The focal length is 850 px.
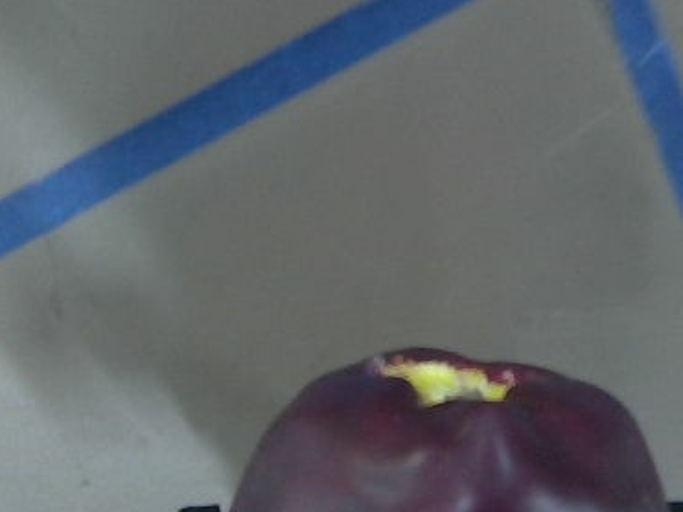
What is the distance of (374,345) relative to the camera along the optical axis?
182 millimetres

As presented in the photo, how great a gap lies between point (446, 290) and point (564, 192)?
1.26 inches

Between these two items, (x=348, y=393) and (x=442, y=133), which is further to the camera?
(x=442, y=133)

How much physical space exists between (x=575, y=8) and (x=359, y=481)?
0.10 meters

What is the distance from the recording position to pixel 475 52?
169 millimetres

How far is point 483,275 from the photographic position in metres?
0.18

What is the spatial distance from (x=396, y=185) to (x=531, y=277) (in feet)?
0.12

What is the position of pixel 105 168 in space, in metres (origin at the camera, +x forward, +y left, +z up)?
(0.167, 0.046, 0.017)

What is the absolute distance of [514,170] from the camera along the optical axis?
175mm

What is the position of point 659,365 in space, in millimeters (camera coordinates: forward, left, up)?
(190, -71, -24)

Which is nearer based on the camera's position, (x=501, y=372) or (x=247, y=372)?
(x=501, y=372)

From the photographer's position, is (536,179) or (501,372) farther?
(536,179)

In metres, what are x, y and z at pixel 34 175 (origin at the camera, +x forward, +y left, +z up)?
(0.166, 0.059, 0.016)

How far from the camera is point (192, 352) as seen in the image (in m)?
0.18

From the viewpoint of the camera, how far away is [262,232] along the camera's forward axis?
174 mm

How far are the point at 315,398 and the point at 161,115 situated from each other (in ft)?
0.20

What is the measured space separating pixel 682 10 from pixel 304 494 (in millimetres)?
120

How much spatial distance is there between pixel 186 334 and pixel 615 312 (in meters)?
0.09

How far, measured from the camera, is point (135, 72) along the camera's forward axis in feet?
0.54

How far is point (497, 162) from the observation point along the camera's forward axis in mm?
175

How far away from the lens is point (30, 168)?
0.544ft
